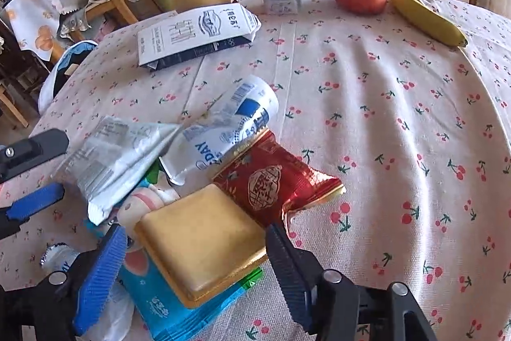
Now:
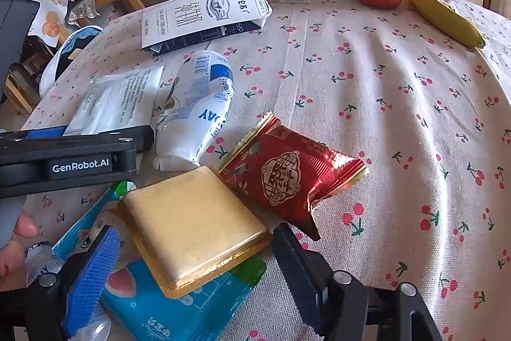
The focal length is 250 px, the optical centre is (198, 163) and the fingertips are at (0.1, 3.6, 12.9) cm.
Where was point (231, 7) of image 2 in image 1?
[222, 22]
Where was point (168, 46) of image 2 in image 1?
[164, 63]
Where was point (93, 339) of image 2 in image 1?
[110, 337]
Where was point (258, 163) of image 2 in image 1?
[247, 172]
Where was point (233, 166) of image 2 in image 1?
[227, 172]
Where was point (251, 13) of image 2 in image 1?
[241, 28]
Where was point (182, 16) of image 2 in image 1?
[176, 34]
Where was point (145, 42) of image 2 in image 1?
[142, 60]
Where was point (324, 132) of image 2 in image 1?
[311, 140]
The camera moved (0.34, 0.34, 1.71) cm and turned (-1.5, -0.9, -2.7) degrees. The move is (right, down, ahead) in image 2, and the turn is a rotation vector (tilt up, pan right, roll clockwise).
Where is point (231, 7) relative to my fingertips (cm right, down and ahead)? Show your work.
In image 1: (222, 22)
Lens distortion: too large to triangulate
Depth ≈ 21.9 cm
Right of the camera ≈ 3.4 cm
Down from the camera ≈ -16.1 cm
From the fingertips = (right, down, depth) − fingertips = (3.4, -16.1, 21.9) − (0.1, 3.6, 12.9) = (3.3, -19.7, 9.0) cm
Between the fingers? no
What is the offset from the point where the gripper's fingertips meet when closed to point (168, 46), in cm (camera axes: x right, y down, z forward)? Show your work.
In image 1: (164, 63)
Lens distortion: too large to triangulate
Depth ≈ 25.6 cm
Right of the camera ≈ -3.4 cm
Down from the camera ≈ -13.0 cm
From the fingertips = (right, down, depth) − fingertips = (-3.4, -13.0, 25.6) − (0.1, 3.6, 12.9) = (-3.5, -16.6, 12.7) cm
Between the fingers? no
